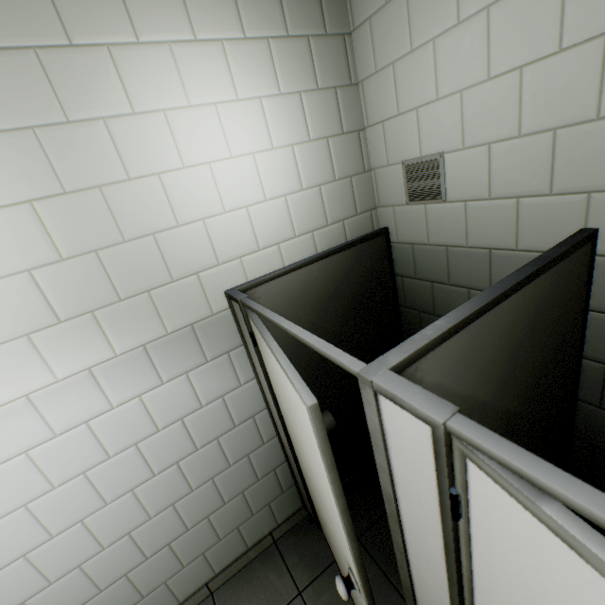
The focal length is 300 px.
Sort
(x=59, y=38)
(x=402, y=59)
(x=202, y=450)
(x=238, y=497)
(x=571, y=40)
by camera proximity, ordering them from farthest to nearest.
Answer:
1. (x=238, y=497)
2. (x=202, y=450)
3. (x=402, y=59)
4. (x=59, y=38)
5. (x=571, y=40)

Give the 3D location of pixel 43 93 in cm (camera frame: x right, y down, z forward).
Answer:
(-100, -81, 117)

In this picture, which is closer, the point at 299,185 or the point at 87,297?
the point at 87,297

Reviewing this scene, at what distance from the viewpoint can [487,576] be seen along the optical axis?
0.62 m

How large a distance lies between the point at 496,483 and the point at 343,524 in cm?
56

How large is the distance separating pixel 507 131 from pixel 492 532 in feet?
4.88

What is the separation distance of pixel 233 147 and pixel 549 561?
1.78m

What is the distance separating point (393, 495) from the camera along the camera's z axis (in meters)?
0.84

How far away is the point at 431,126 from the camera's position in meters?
1.58

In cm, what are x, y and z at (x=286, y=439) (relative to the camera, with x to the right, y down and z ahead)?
(-9, 81, 180)

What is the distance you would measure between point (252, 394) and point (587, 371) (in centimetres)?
175

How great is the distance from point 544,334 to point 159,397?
1802mm

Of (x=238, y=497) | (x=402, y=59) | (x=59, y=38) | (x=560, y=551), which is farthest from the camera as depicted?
(x=238, y=497)

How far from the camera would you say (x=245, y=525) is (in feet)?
7.00

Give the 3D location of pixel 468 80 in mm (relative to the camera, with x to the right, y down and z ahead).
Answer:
(743, -993, 1355)

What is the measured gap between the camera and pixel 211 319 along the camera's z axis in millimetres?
1694

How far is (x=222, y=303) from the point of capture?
1.71 m

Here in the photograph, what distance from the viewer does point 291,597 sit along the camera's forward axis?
6.42ft

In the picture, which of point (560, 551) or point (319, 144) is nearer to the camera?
point (560, 551)

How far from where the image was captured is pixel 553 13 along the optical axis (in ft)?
3.48

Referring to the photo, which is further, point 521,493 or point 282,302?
point 282,302

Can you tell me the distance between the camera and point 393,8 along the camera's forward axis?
1.50m

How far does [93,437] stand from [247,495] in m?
1.10
